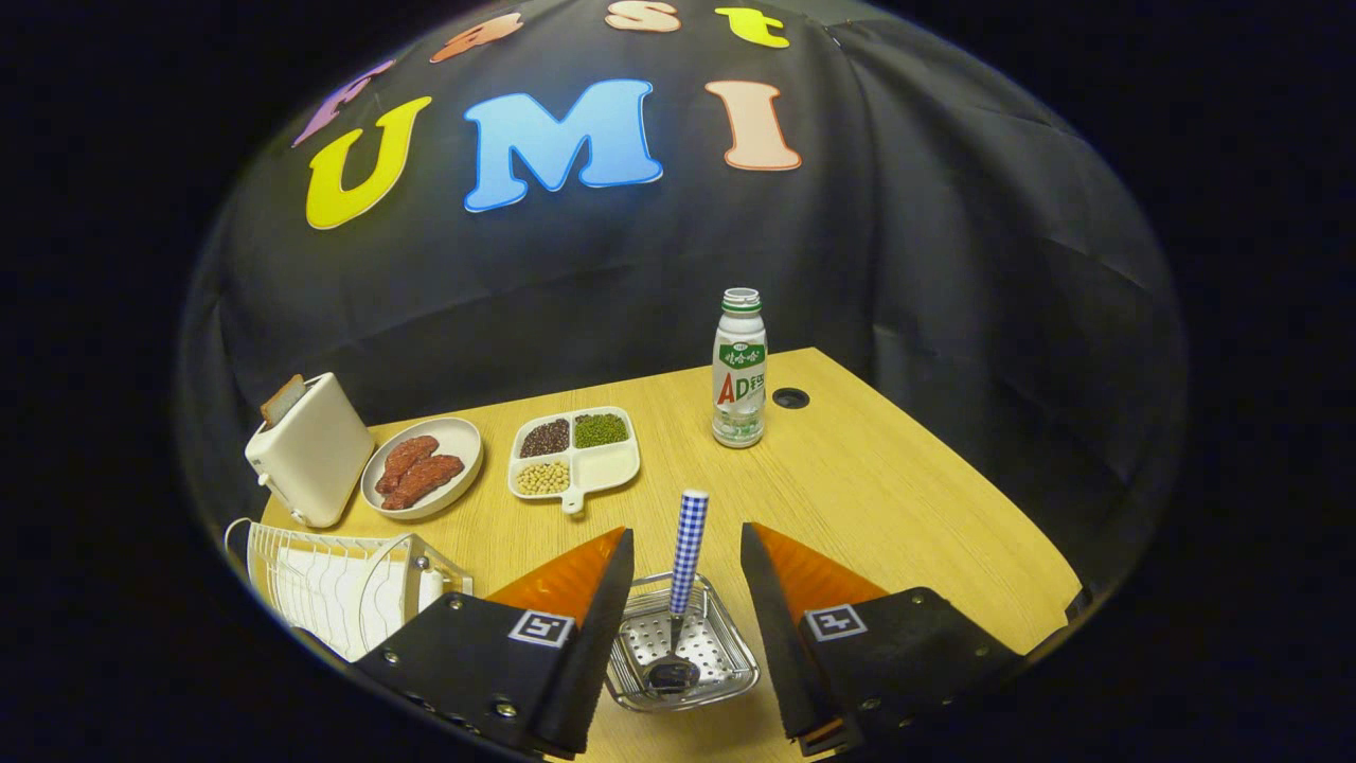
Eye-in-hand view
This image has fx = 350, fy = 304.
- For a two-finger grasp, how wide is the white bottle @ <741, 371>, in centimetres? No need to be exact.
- 5 cm
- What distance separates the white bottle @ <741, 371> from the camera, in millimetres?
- 320 mm
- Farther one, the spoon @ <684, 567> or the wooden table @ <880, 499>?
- The wooden table
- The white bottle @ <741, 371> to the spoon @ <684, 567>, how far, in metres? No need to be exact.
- 0.22 m
